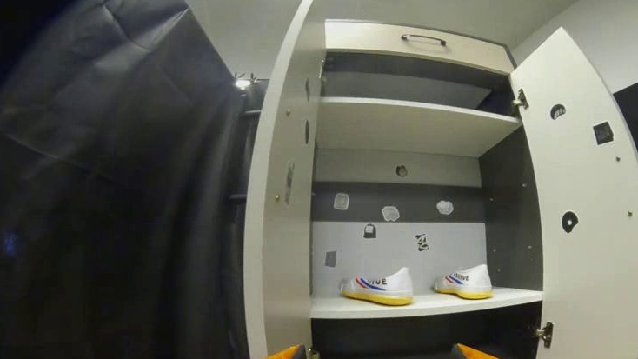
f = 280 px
1. Please report the distance between the lens and the point at (396, 136). No need to be exact.
Roughly 65 centimetres.
2. What depth does the camera see the point at (193, 341) at? No need to be exact.
Roughly 69 centimetres.
3. What's the depth to the top drawer near (413, 43)? No need to be exact.
Roughly 58 centimetres.
4. At what distance from the camera does the point at (234, 130) appear? No need to be exact.
Roughly 118 centimetres.
5. Of the two, the point at (343, 317) and the point at (405, 26), which is closest to the camera?
The point at (343, 317).
6. Camera distance of the point at (445, 246)? No need to be exact.
Roughly 63 centimetres.
